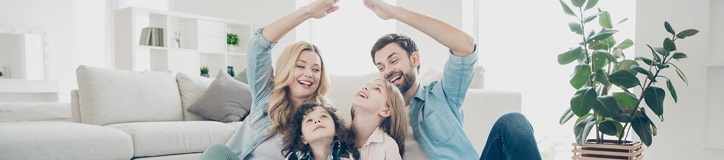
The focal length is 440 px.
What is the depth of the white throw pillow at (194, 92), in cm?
312.7
